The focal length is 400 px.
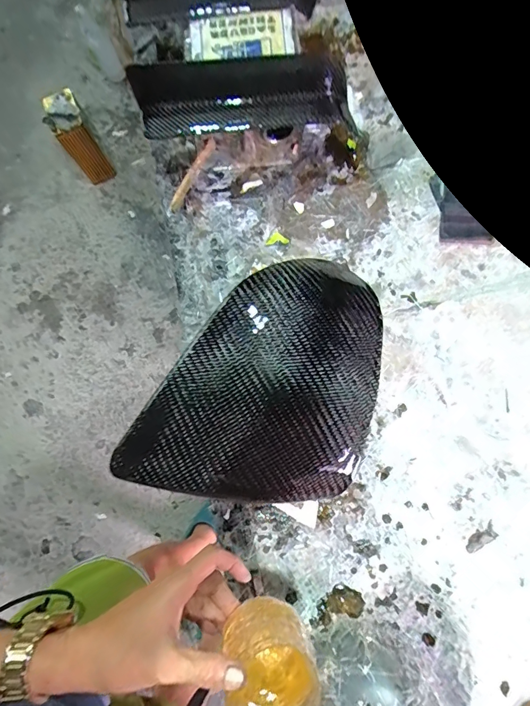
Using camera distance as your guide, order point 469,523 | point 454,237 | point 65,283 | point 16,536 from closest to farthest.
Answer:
1. point 469,523
2. point 454,237
3. point 16,536
4. point 65,283

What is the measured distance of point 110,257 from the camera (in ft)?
4.58

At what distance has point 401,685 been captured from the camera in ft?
1.18

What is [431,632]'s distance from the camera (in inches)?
17.83

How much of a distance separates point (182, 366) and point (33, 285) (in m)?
1.35

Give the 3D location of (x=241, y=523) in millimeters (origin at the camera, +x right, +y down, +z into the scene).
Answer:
(-29, 212, 497)

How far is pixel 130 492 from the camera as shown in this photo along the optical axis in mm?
1226

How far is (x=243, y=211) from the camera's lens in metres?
0.59

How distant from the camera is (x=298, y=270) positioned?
334 mm

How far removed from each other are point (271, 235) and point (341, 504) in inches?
15.00

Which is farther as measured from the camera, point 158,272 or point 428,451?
point 158,272

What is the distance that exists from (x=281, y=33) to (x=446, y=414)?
545mm

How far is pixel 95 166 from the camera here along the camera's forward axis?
152.3cm

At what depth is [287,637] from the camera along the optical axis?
31.9 cm

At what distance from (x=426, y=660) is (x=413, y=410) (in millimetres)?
275

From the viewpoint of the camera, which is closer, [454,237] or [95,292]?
[454,237]

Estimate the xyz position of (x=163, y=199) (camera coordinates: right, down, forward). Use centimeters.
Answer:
(-15.4, -23.4, 60.9)

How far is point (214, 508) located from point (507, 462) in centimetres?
36.9

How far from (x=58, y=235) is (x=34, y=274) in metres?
0.17

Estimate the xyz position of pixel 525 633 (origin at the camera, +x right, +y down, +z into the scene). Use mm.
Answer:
(288, 310, 441)

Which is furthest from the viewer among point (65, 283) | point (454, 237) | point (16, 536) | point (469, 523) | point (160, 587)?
point (65, 283)

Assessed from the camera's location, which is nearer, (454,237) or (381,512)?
(381,512)

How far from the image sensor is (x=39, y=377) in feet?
4.27
